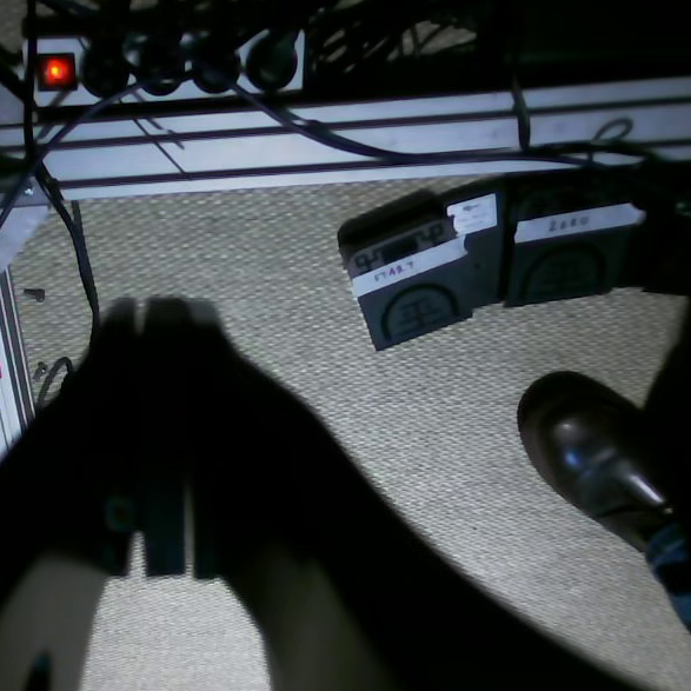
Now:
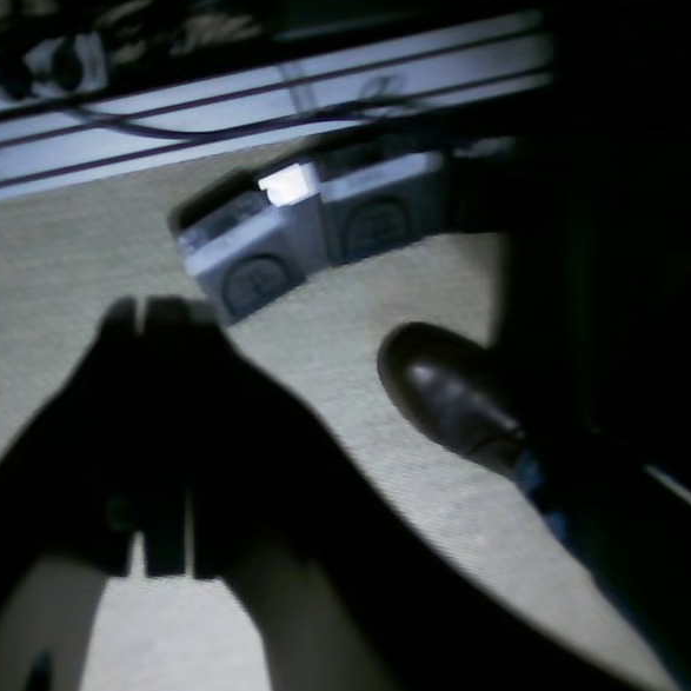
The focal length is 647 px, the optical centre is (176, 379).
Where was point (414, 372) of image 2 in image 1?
[562, 427]
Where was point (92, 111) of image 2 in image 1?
[291, 114]
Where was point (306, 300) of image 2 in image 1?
[461, 334]
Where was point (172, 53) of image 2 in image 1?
[387, 60]
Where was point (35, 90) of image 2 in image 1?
[238, 84]
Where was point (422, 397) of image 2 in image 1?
[563, 452]
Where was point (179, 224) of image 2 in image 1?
[351, 239]
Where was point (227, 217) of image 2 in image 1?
[408, 242]
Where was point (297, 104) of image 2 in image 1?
[517, 138]
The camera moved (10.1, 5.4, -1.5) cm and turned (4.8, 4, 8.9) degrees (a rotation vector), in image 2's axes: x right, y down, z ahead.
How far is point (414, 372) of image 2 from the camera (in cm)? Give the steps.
Same point in image 1: (562, 427)
Lens distortion: small
Corrected for the turn = (562, 427) rotated by (-4.8, -4, -8.9) degrees = (512, 424)
Parallax in x = 512 - 414 = 98 px
Pixels from centre = 512 - 176 = 336 px
Depth = (focal length * move right - pixels from centre * move ahead) / parallax = (647 * 10.1 - 336 * (-1.5)) / 98 = (6534.7 - (-504)) / 98 = 7038.7 / 98 = 71.8 cm
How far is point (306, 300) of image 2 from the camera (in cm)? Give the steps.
Same point in image 1: (461, 334)
Lens distortion: small
Corrected for the turn = (461, 334) rotated by (-4.8, -4, -8.9) degrees = (402, 350)
Parallax in x = 402 - 306 = 96 px
Pixels from centre = 402 - 176 = 226 px
Depth = (focal length * move right - pixels from centre * move ahead) / parallax = (647 * 10.1 - 226 * (-1.5)) / 96 = (6534.7 - (-339)) / 96 = 6873.7 / 96 = 71.6 cm
